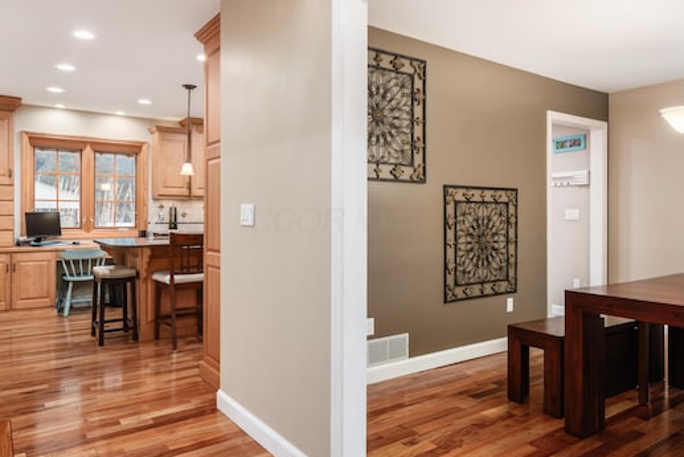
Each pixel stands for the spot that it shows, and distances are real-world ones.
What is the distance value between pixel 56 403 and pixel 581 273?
5169mm

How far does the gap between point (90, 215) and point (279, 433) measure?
539cm

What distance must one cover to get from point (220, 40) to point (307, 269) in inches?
71.9

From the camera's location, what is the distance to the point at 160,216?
7127 millimetres

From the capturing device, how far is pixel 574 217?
565 centimetres

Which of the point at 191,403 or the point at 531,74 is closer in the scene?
the point at 191,403

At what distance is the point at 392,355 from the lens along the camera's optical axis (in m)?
3.64

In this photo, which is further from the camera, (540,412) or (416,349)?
(416,349)

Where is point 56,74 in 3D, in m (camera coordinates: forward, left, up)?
(4.78, 2.80, 1.50)

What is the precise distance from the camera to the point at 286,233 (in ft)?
7.85

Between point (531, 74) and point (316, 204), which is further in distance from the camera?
point (531, 74)

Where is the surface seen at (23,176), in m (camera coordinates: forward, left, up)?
(6.16, 4.01, 0.65)

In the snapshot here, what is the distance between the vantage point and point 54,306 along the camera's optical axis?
5.97 m

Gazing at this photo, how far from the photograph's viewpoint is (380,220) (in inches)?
140

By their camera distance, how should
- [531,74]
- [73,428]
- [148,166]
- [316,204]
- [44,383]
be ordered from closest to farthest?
[316,204] < [73,428] < [44,383] < [531,74] < [148,166]

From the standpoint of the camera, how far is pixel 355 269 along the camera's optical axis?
2018 millimetres

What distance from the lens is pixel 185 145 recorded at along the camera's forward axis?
702 cm

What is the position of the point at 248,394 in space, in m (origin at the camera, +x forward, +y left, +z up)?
(2.74, 0.52, -0.91)

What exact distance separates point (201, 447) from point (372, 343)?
1.40m

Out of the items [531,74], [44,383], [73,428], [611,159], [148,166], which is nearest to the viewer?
[73,428]

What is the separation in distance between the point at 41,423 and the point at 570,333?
2963mm

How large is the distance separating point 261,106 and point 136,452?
1.85m

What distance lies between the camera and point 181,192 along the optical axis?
7086 millimetres
